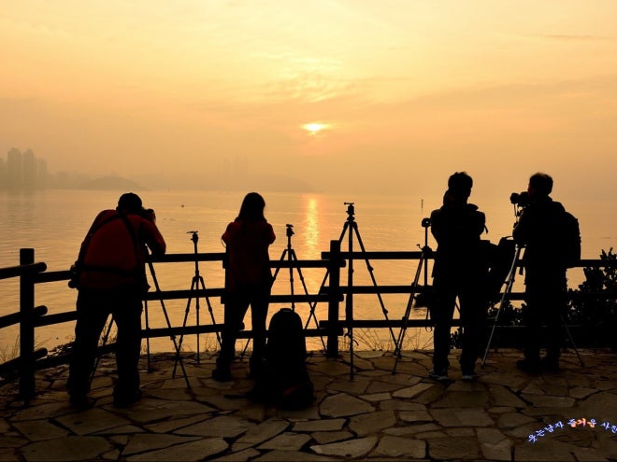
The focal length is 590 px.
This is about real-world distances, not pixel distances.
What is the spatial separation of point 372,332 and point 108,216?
59.1 ft

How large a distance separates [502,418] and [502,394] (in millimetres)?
778

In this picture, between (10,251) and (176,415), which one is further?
(10,251)

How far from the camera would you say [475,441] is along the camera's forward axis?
4977 millimetres

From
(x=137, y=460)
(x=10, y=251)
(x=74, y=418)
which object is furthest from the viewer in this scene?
(x=10, y=251)

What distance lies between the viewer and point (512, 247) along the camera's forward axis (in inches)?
286

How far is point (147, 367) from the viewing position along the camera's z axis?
7524 mm

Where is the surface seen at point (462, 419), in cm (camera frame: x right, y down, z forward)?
(144, 177, 554)

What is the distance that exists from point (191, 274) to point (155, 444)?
53.3 meters

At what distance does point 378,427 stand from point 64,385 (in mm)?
3684

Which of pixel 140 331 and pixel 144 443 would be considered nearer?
pixel 144 443

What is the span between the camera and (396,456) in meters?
4.68

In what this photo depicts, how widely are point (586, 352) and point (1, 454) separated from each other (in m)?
7.29

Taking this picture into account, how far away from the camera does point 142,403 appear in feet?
19.8

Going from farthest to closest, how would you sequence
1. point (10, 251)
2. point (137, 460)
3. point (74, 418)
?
point (10, 251), point (74, 418), point (137, 460)

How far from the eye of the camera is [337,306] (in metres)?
7.91

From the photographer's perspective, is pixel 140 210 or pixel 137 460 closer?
pixel 137 460

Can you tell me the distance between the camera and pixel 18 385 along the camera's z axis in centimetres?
678

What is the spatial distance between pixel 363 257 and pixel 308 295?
0.86m

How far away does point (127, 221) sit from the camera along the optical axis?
229 inches

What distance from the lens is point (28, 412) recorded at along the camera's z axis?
585 cm

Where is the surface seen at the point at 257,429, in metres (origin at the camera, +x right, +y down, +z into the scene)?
(-0.45, 1.77, 5.28)

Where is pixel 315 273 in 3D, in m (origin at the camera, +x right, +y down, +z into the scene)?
(0.77, 4.66, 64.06)
